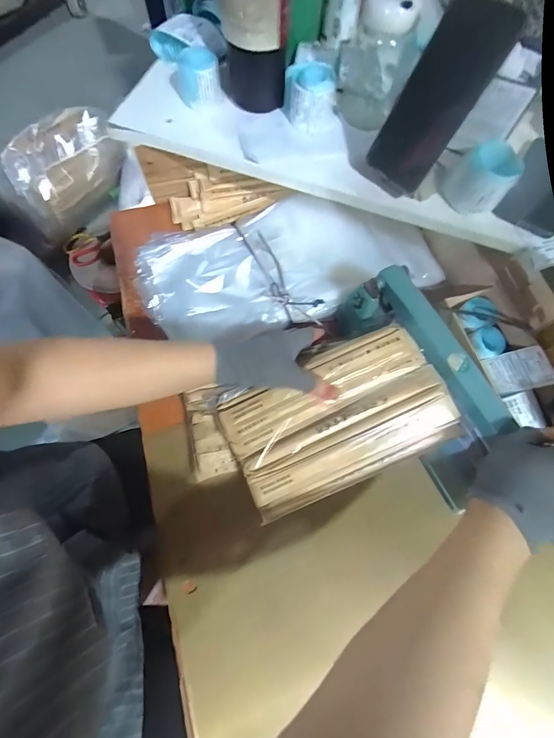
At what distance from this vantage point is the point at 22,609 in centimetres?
19.6

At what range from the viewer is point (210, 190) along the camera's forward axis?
1.772ft

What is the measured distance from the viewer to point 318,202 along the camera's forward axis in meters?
0.513

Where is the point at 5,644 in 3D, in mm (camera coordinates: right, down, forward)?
(-144, 146, 178)

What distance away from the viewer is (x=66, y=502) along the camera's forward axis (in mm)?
401

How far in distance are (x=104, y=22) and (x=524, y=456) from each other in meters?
2.346

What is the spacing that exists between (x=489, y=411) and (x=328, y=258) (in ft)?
0.970

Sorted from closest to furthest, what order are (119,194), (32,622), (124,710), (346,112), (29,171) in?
(32,622)
(124,710)
(346,112)
(29,171)
(119,194)

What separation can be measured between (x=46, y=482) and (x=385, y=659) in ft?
1.313

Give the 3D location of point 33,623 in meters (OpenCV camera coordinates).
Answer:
(-0.143, 0.149, 0.197)

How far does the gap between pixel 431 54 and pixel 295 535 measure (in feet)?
1.754

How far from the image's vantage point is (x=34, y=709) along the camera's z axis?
0.180 meters

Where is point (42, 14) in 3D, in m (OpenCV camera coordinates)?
(-1.031, -1.561, 1.477)

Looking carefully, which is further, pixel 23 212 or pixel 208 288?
pixel 23 212

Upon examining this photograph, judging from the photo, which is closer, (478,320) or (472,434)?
(472,434)

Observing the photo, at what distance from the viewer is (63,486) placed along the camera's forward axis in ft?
1.334

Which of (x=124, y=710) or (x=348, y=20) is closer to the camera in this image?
(x=124, y=710)

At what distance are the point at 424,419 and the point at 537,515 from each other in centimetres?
11.8

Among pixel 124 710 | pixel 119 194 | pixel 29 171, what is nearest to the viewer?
pixel 124 710

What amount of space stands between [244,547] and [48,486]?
0.810ft

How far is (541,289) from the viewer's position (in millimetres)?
408

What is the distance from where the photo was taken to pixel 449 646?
0.210 m

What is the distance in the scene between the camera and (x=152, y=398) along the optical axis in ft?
1.172
